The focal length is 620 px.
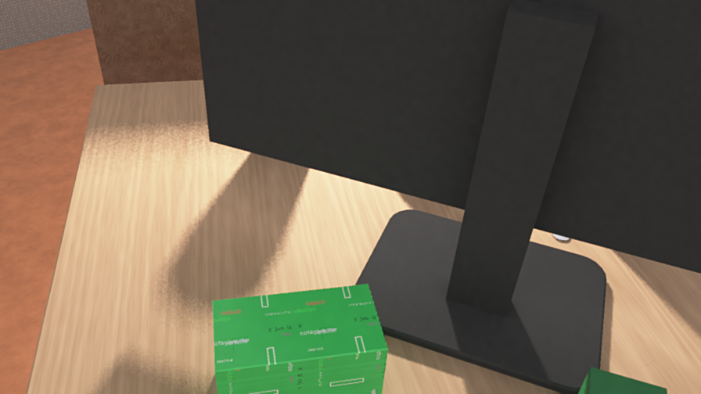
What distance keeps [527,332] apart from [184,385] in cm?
29.0

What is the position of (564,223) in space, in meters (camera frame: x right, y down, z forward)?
(0.174, 0.022, 0.505)

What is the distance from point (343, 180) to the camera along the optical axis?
717 millimetres

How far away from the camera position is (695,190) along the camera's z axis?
449 millimetres

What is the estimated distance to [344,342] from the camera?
0.440m

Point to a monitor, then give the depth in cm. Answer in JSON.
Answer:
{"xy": [422, 137], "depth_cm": 50.7}

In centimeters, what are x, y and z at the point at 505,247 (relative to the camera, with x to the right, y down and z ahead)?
(12.7, 4.1, 50.7)

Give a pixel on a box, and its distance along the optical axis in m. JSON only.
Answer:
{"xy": [300, 343], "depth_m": 0.438}

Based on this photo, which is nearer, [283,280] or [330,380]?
[330,380]

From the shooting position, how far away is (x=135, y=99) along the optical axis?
2.741ft

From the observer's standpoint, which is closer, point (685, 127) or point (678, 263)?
point (685, 127)

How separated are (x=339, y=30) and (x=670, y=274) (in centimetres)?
41.2

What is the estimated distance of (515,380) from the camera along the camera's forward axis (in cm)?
51.1

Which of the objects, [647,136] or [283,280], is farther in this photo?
[283,280]

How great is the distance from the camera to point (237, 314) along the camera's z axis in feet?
1.494

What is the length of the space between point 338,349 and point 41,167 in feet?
6.934

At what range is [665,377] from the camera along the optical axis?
52.1cm

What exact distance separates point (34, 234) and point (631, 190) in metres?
1.917

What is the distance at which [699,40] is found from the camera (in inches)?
15.46
